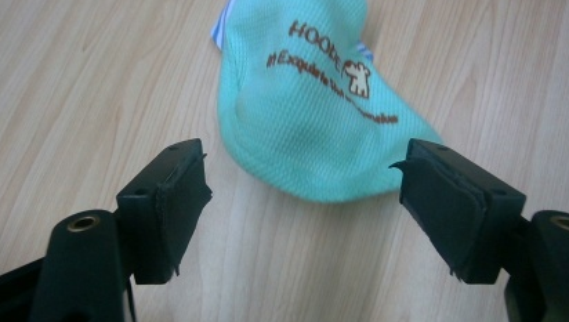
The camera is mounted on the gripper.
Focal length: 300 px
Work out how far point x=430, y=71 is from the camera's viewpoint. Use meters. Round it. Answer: 0.19 m
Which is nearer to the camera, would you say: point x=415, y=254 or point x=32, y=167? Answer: Point x=415, y=254
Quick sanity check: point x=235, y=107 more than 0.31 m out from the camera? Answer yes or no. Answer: No
